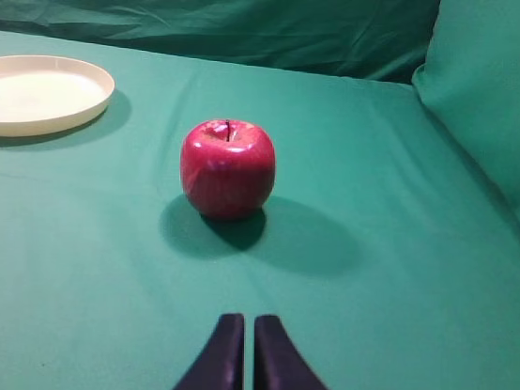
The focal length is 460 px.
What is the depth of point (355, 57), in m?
0.69
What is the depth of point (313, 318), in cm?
30.5
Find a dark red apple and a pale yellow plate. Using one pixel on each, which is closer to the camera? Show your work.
Dark red apple: pixel (226, 168), depth ≈ 32.7 cm
Pale yellow plate: pixel (26, 94), depth ≈ 51.3 cm
Compare the depths: 32.7 < 51.3
Answer: dark red apple
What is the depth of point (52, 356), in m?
0.26
